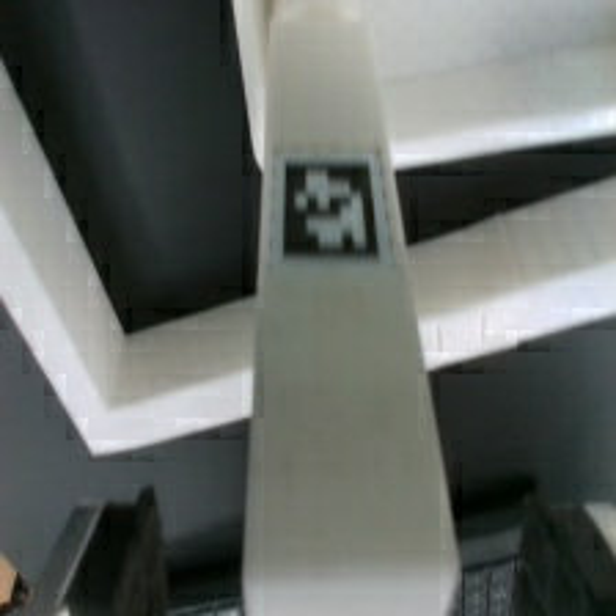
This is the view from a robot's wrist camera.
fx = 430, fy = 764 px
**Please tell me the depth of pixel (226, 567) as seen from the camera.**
14.1 inches

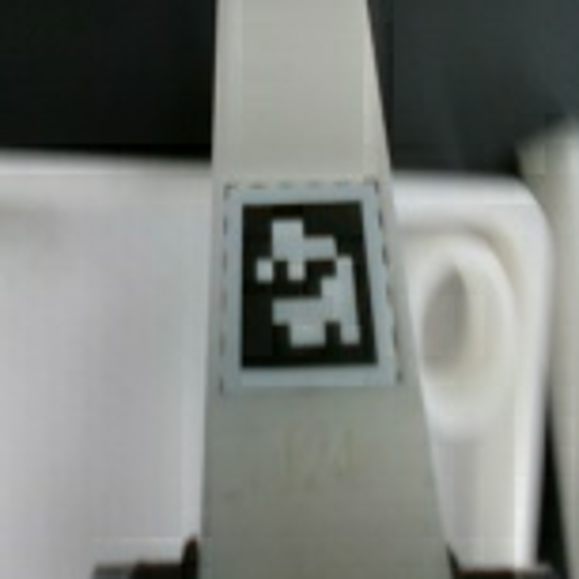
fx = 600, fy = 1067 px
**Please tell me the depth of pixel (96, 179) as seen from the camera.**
7.5 inches

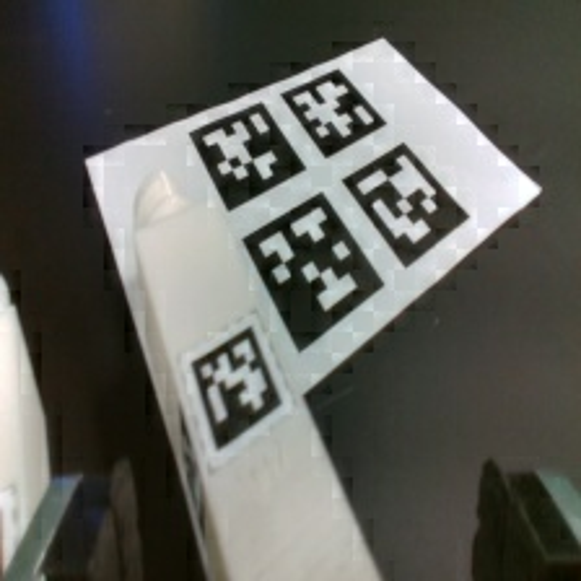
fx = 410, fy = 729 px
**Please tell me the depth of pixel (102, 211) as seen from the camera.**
7.8 inches

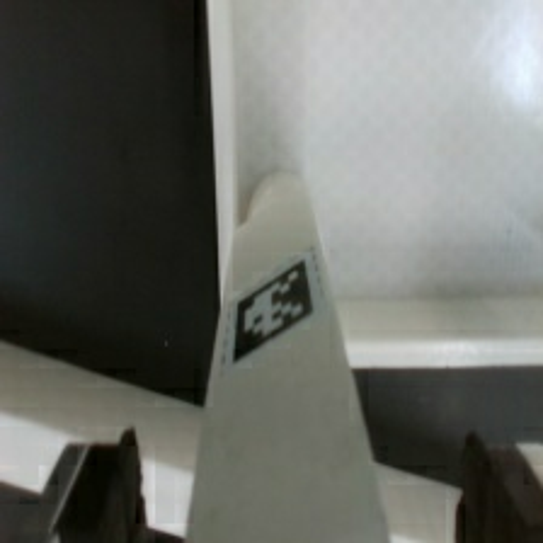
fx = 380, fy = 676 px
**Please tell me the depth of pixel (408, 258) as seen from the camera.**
7.1 inches

